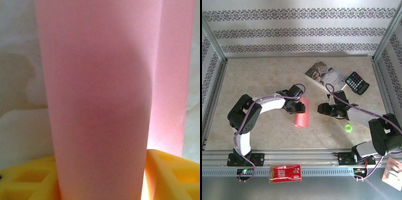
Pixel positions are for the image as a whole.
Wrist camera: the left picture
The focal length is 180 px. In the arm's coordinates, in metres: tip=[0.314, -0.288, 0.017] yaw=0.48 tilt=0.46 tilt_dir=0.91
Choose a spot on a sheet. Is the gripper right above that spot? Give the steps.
Sheet: pixel (98, 81)
Going straight down, the gripper lands at: (110, 157)
Gap right in the image ≈ -0.017 m
Gap up in the image ≈ 0.047 m
Image right, in the arm's axes = (cos(yaw), sin(yaw)) = (cos(0.48), sin(0.48)) = (0.887, 0.462)
Image up, in the arm's axes = (-sin(yaw), cos(yaw)) = (-0.462, 0.887)
Move = gap right × image right + gap up × image up = -0.017 × (0.887, 0.462) + 0.047 × (-0.462, 0.887) = (-0.037, 0.034) m
Target = tip + move = (0.314, -0.288) + (-0.037, 0.034) = (0.277, -0.254) m
Distance to move = √((-0.037)² + 0.034²) = 0.050 m
Lined up (within 0.02 m)? 0.050 ≥ 0.02, so no
